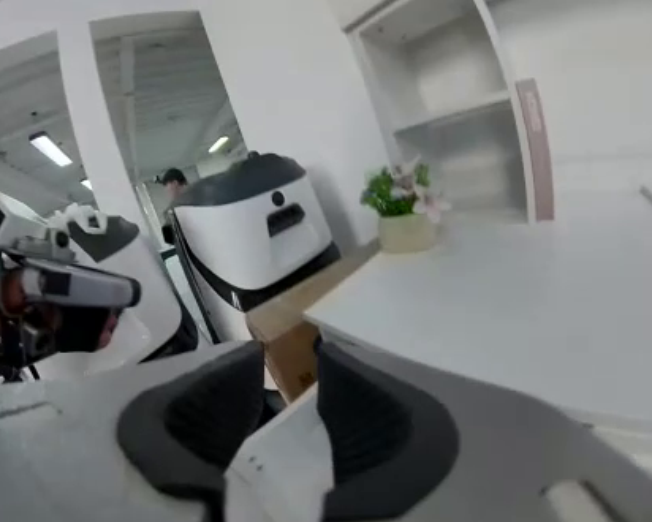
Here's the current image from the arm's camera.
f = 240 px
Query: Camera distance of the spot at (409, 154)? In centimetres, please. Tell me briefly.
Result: From the viewpoint of this photo, the spot at (409, 154) is 56 cm away.
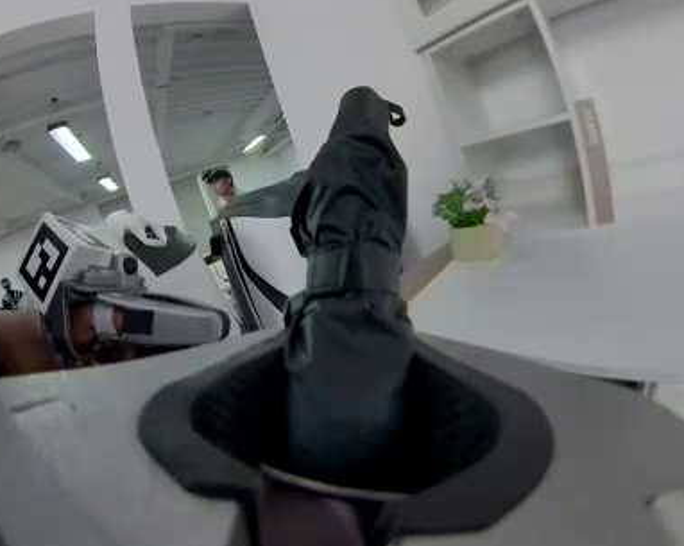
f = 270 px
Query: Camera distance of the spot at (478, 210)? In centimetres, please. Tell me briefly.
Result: From the viewpoint of this photo, the spot at (478, 210) is 52 cm away.
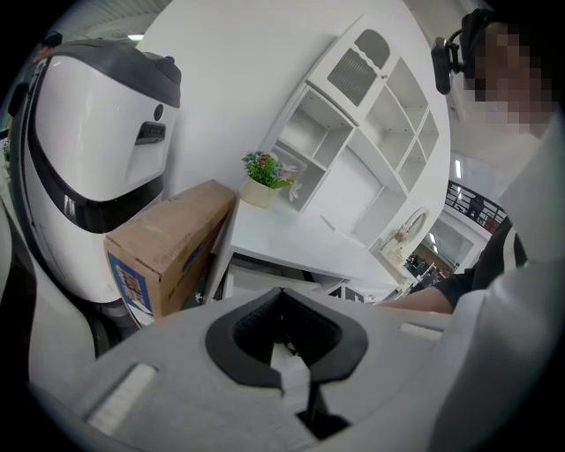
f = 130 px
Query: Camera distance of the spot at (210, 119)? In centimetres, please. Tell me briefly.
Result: From the viewpoint of this photo, the spot at (210, 119) is 54 cm away.
